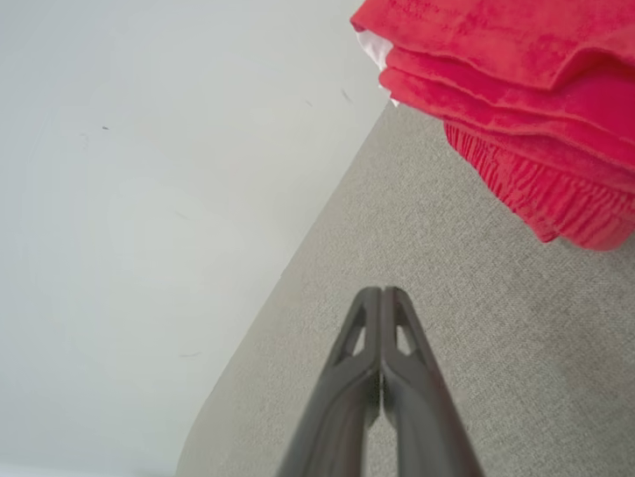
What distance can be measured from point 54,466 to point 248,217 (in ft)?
2.54

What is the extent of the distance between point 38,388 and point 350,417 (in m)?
0.94

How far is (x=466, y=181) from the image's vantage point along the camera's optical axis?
219 millimetres

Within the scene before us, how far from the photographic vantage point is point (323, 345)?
0.31m

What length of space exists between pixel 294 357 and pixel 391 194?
0.523ft

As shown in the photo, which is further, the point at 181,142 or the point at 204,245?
the point at 204,245

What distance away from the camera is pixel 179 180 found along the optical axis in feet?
2.02

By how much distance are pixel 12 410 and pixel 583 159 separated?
40.75 inches

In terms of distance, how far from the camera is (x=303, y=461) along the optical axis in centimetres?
6.0

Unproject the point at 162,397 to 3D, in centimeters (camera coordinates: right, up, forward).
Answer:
(-30.6, -31.9, 90.2)

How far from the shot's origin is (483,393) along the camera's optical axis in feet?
0.53

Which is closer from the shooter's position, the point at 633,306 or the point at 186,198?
the point at 633,306

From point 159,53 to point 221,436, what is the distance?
447 mm

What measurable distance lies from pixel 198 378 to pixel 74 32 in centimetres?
60.9

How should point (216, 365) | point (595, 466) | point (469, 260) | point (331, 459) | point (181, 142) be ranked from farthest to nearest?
point (216, 365) → point (181, 142) → point (469, 260) → point (595, 466) → point (331, 459)

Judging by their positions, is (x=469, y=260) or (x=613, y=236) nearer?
(x=613, y=236)

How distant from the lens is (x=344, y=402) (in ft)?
0.23

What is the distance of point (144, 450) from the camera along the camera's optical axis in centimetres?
100.3

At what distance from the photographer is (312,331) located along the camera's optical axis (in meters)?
0.34

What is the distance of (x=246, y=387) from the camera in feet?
1.58

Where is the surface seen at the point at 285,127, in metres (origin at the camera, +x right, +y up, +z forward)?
(-0.039, 0.141, 0.569)

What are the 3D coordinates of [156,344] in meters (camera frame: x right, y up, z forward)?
(-0.279, -0.187, 0.802)

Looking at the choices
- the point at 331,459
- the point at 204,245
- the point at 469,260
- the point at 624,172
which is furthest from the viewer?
the point at 204,245
